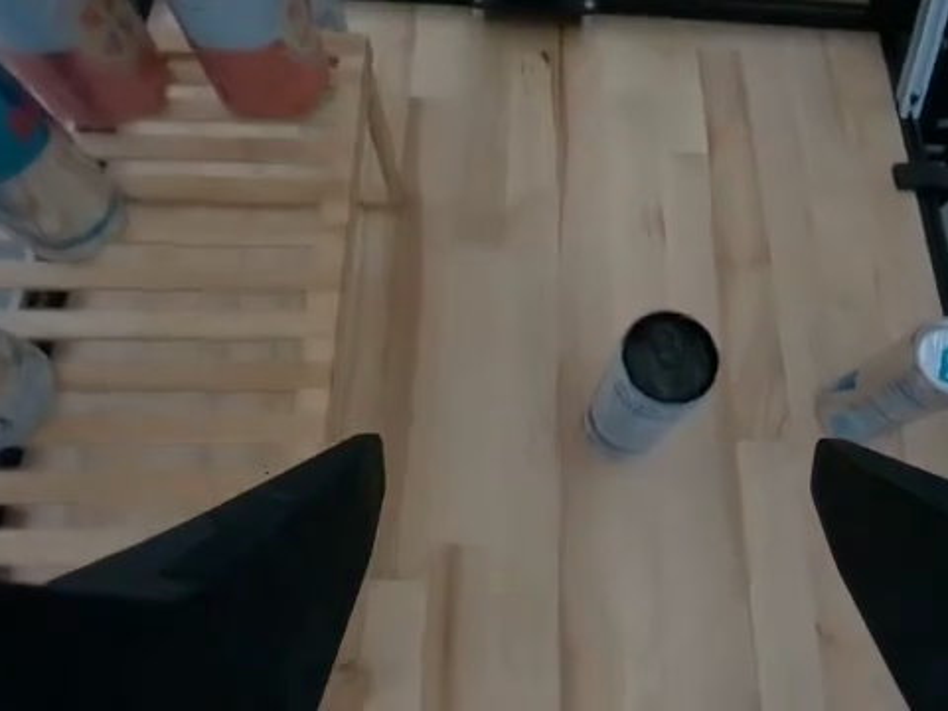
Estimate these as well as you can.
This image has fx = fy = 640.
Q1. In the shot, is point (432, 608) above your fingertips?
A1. No.

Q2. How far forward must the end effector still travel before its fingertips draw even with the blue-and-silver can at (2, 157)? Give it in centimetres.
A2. 17.5 cm.

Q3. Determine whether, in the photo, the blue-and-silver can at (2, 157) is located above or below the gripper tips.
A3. Above.

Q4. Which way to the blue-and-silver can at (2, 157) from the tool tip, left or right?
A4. Left.

